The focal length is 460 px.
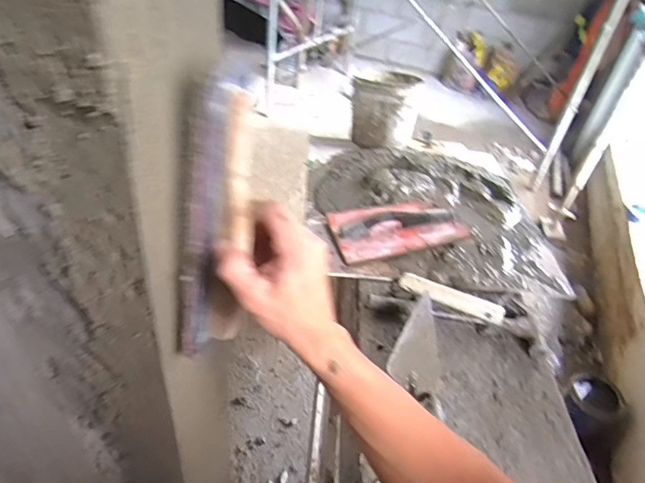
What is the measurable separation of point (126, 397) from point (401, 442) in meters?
0.30

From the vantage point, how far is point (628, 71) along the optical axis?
2195mm

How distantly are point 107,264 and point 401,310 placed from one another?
0.59 meters

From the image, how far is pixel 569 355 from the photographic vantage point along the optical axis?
1872 millimetres

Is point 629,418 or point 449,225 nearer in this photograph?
point 449,225

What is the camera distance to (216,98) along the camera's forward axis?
0.931 ft

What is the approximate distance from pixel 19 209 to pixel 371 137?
1.07 metres

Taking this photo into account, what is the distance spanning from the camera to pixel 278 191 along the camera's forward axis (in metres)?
2.64

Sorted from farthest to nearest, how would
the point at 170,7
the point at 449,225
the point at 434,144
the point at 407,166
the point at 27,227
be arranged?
the point at 434,144 → the point at 407,166 → the point at 449,225 → the point at 27,227 → the point at 170,7

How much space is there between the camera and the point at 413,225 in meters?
1.01

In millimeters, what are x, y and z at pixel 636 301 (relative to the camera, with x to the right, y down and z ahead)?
(1143, 219, 1675)

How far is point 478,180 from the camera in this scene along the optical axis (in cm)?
122.1

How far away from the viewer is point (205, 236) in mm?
338

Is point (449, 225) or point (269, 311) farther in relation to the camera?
point (449, 225)

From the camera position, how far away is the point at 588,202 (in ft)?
8.11

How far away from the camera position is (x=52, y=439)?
2.058ft

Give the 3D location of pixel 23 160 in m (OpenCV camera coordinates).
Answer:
(-0.202, -0.054, 0.311)

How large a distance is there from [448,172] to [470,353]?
0.57 meters

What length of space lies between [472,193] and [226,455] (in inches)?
40.72

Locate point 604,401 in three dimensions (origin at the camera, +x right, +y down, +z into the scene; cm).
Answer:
(92.7, 52.6, 151.5)

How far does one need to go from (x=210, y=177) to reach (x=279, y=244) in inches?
2.67

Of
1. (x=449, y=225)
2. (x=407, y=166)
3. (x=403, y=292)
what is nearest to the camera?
(x=403, y=292)

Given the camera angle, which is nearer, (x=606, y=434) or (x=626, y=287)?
(x=606, y=434)
